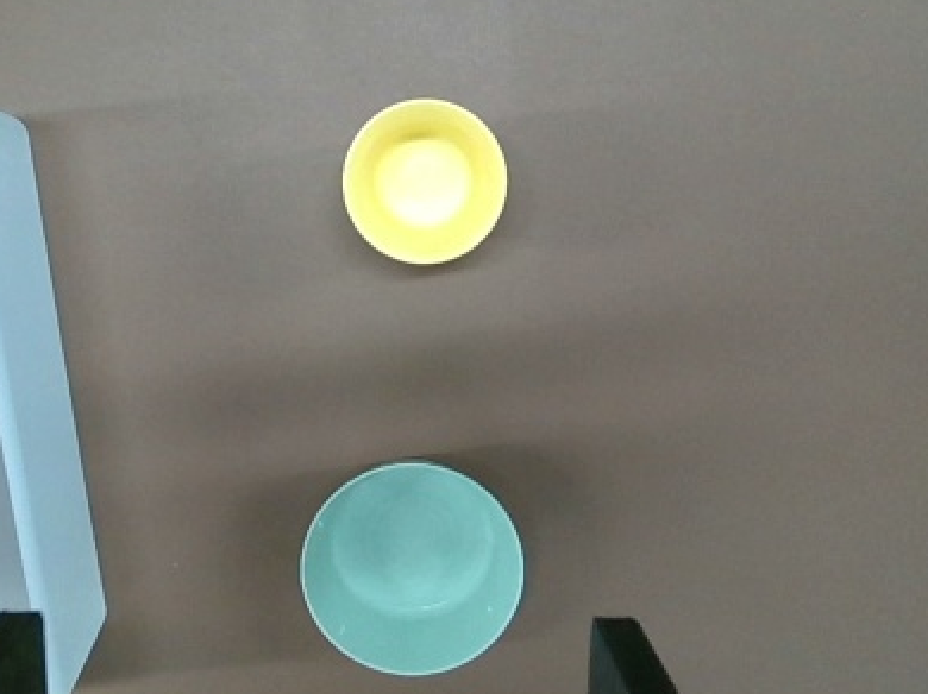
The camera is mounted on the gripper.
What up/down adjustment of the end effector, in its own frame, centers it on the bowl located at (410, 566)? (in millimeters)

139 mm down

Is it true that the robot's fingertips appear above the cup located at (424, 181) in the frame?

no

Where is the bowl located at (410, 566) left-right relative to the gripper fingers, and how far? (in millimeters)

27 mm right

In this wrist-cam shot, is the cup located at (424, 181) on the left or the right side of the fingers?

right

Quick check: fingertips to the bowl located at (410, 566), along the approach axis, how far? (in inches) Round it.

15 in

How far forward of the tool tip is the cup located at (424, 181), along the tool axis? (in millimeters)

349 mm

